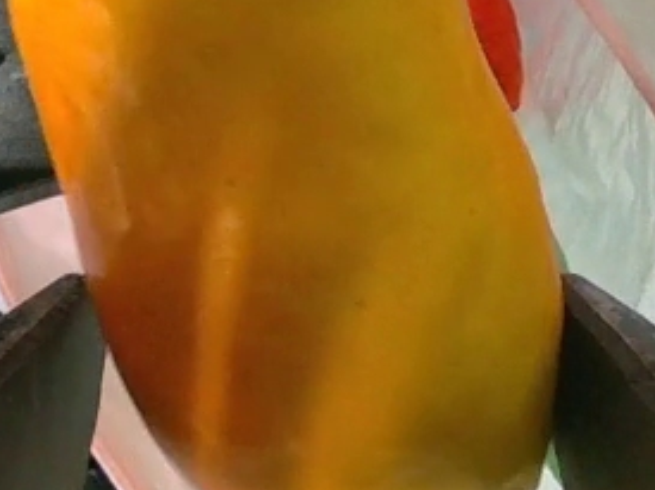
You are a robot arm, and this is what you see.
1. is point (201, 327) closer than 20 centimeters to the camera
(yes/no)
yes
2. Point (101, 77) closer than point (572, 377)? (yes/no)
yes
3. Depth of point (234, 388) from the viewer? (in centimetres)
11.8 centimeters
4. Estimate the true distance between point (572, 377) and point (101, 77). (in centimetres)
6.9 centimeters
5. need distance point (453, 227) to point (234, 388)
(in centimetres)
3.1 centimeters
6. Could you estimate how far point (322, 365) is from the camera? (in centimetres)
11.4 centimeters
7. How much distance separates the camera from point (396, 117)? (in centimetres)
10.5 centimeters
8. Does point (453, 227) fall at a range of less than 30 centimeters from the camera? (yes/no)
yes
